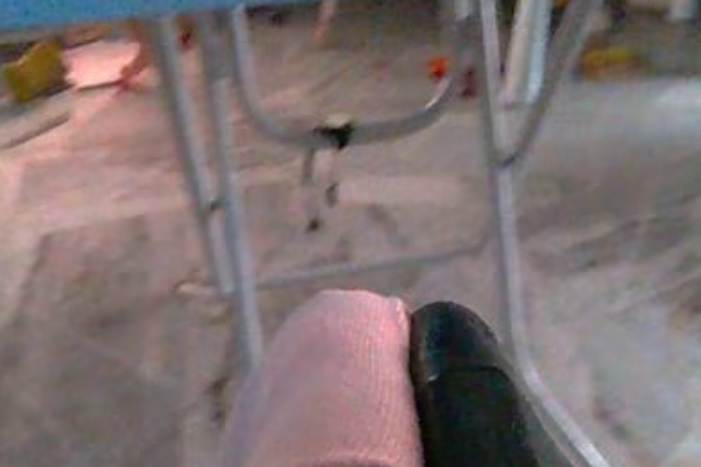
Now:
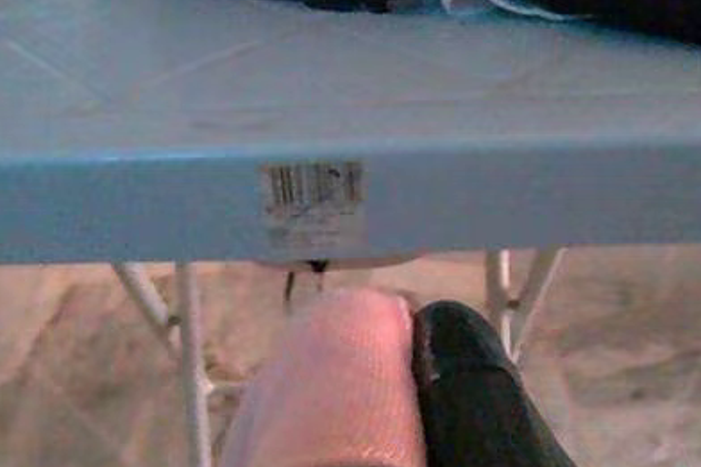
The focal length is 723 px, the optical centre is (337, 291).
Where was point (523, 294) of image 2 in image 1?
[514, 153]
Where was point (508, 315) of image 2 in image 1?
[502, 174]
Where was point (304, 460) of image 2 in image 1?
on the gripper
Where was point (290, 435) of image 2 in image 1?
on the gripper
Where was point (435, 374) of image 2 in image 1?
on the gripper
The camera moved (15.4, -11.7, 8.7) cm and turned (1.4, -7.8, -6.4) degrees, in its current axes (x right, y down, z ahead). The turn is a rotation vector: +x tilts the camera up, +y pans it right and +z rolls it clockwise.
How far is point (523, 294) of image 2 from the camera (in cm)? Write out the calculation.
Match in image 1: (514, 153)
Lens distortion: small
With the camera's turn undone = (514, 153) rotated by (-1.4, 7.8, 6.4) degrees = (636, 192)
Shift in x = 636 − 523 = 113 px
Pixels from centre = 636 − 337 = 299 px
Depth = (focal length × move right − pixels from centre × move ahead) / shift = (723 × 15.4 − 299 × 8.7) / 113 = (11134.2 − 2601.3) / 113 = 8532.9 / 113 = 75.5 cm
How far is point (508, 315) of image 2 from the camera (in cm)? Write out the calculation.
Match in image 1: (502, 174)
Lens distortion: small
With the camera's turn undone = (502, 174) rotated by (-1.4, 7.8, 6.4) degrees = (620, 213)
Shift in x = 620 − 508 = 112 px
Pixels from centre = 620 − 337 = 283 px
Depth = (focal length × move right − pixels from centre × move ahead) / shift = (723 × 15.4 − 283 × 8.7) / 112 = (11134.2 − 2462.1) / 112 = 8672.1 / 112 = 77.4 cm
